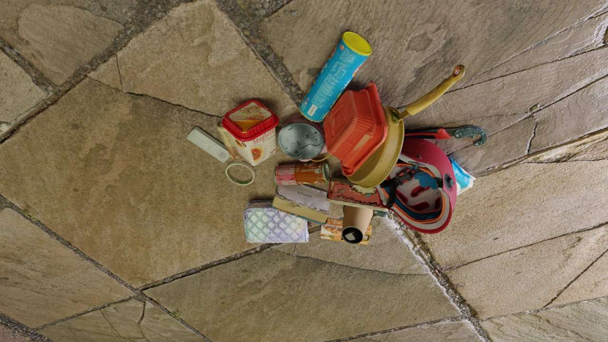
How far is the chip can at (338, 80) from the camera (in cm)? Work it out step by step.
Opposite edges: (362, 36), (307, 119)
Actual size across the view ≈ 22.2 cm
Size in pixels = √((362 - 307)² + (119 - 36)²) = 100 px
Focal length ≈ 440 px
Depth = focal length · actual size / size in pixels = 440 · 22.2 / 100 = 97.7 cm
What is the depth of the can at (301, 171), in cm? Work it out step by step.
Opposite edges: (274, 175), (329, 171)
Actual size across the view ≈ 15.2 cm
Size in pixels = √((329 - 274)² + (175 - 171)²) = 55 px
Depth = focal length · actual size / size in pixels = 440 · 15.2 / 55 = 121.6 cm
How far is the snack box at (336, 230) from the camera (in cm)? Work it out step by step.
Opposite edges: (320, 227), (371, 234)
Actual size across the view ≈ 15.9 cm
Size in pixels = √((371 - 320)² + (234 - 227)²) = 51 px
Depth = focal length · actual size / size in pixels = 440 · 15.9 / 51 = 137.2 cm
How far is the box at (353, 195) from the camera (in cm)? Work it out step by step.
Opposite edges: (326, 199), (387, 209)
Actual size across the view ≈ 16.7 cm
Size in pixels = √((387 - 326)² + (209 - 199)²) = 62 px
Depth = focal length · actual size / size in pixels = 440 · 16.7 / 62 = 118.5 cm
